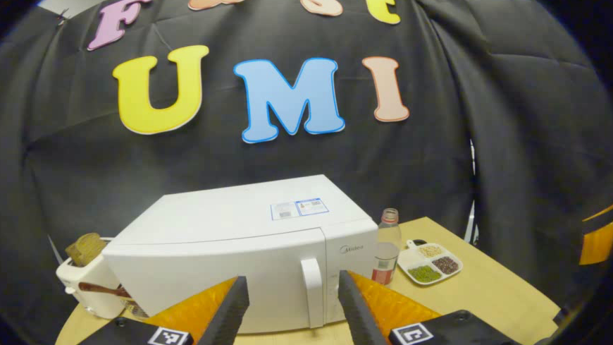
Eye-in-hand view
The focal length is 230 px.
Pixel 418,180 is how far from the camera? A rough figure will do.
Pixel 418,180 is at a depth of 87 centimetres.
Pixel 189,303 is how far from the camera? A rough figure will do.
Pixel 189,303 is at a depth of 9 centimetres.
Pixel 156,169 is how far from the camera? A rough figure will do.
Pixel 156,169 is at a depth of 61 centimetres.
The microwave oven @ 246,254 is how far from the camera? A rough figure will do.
The microwave oven @ 246,254 is at a depth of 26 centimetres.
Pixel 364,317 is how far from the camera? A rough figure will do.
Pixel 364,317 is at a depth of 8 centimetres.
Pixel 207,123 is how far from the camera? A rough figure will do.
Pixel 207,123 is at a depth of 65 centimetres.
